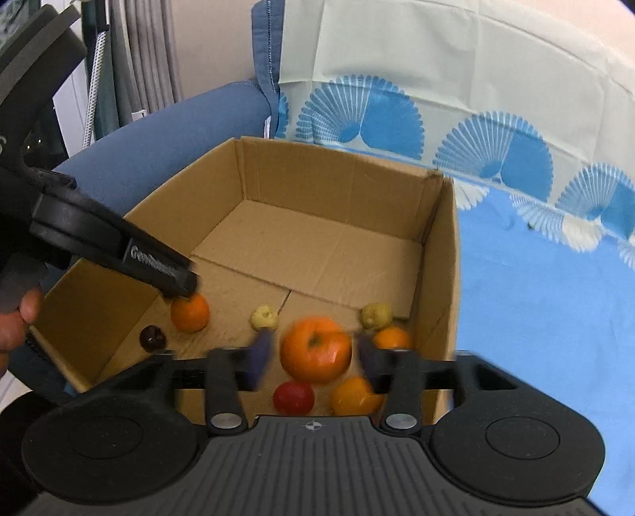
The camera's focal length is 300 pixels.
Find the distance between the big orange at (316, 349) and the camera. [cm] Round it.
12
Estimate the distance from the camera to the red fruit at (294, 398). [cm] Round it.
20
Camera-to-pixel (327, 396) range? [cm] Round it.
22
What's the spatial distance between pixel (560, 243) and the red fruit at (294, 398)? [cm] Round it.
52
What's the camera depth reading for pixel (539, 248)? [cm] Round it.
39
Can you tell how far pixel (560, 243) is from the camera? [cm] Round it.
40
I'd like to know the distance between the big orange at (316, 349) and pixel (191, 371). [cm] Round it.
5
